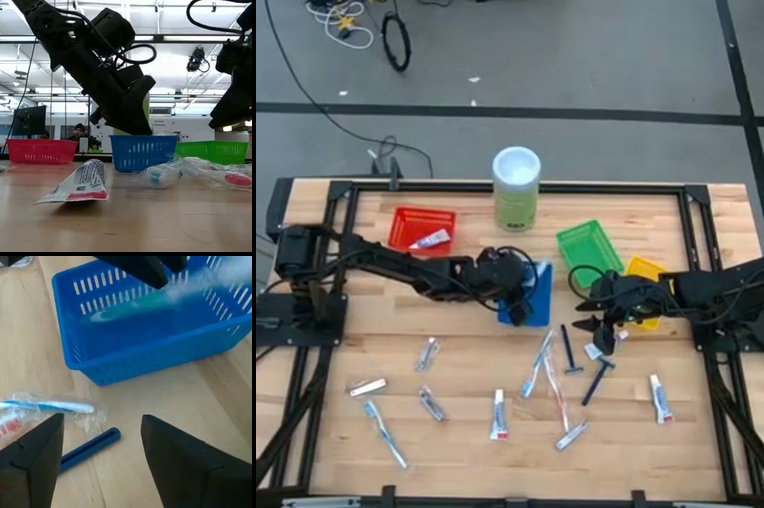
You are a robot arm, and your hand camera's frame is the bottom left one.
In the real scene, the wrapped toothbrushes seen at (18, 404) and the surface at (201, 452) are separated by 18.3 cm, point to point.
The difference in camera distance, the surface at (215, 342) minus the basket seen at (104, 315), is -6.2 cm.
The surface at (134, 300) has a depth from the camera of 25.0 cm.
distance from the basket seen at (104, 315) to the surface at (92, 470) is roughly 15.8 cm
